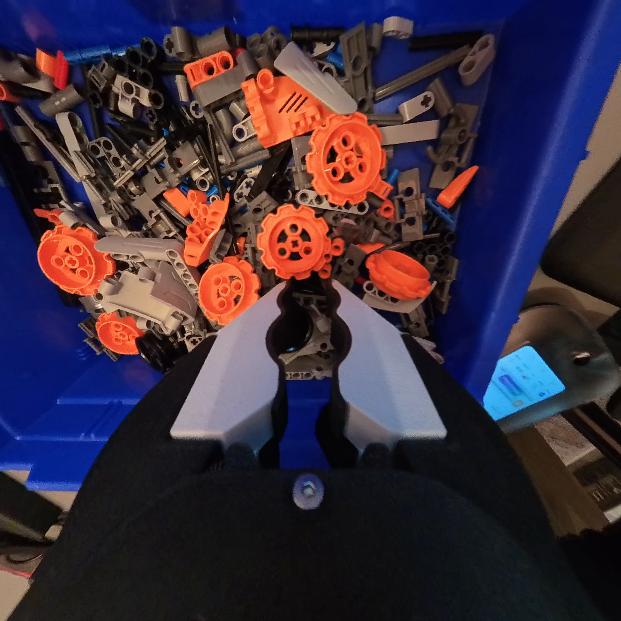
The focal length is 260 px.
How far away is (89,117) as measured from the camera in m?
0.141

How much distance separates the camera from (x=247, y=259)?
0.535 feet

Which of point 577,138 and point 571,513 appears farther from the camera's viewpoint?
point 571,513

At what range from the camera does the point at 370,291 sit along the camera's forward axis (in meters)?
0.162

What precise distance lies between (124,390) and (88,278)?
81 millimetres

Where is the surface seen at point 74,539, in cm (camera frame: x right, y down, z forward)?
(-4.2, 4.1, 4.6)

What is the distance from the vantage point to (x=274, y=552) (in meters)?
0.042

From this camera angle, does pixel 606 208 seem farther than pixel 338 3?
Yes

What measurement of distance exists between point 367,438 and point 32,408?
216mm

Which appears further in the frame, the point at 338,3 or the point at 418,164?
the point at 418,164

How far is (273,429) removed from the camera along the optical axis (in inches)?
2.85

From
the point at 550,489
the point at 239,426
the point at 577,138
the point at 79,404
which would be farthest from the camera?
the point at 550,489

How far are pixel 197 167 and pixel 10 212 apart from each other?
0.114m

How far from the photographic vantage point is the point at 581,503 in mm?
352

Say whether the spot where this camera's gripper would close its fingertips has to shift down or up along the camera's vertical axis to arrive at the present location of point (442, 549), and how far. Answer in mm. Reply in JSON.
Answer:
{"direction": "down", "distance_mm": 54}

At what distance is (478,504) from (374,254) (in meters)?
0.125

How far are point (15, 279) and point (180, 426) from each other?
0.175 metres

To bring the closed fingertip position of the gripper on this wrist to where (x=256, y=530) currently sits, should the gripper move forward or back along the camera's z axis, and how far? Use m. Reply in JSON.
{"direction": "back", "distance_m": 0.107}

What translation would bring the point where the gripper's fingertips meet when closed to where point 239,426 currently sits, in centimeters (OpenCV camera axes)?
(-1.8, 4.4, -8.7)

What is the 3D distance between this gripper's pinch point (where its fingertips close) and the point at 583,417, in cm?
29.3

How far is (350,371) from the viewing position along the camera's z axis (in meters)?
0.079

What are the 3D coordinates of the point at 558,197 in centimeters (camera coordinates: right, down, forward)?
(10.1, -4.6, 10.6)

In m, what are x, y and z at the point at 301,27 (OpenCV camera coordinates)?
(-0.004, -0.120, 0.111)

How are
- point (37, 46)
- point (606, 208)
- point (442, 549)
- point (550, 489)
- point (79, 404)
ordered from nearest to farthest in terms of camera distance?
point (442, 549), point (37, 46), point (606, 208), point (79, 404), point (550, 489)

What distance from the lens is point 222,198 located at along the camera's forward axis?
0.453ft

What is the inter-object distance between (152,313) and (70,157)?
97 millimetres

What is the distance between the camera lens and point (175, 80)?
0.127 meters
